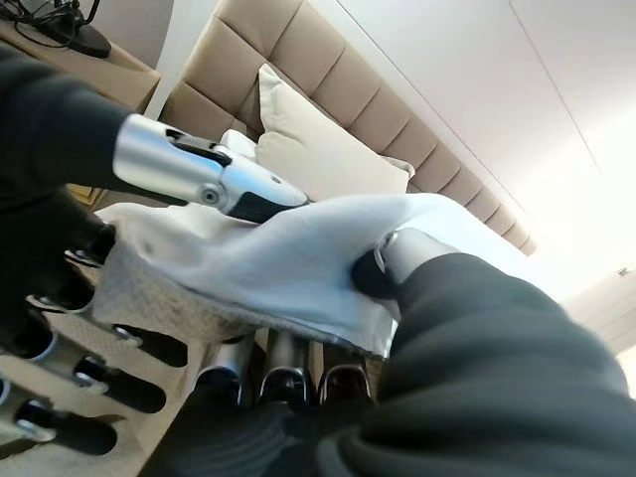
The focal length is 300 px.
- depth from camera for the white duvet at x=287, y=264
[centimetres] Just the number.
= 9.4
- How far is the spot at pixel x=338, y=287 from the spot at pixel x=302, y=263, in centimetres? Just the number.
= 1.6
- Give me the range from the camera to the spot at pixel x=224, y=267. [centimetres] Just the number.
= 9.0
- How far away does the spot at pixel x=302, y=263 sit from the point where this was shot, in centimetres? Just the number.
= 9.6
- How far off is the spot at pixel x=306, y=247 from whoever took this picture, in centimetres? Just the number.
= 9.3
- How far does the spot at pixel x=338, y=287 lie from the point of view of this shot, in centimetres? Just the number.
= 10.3
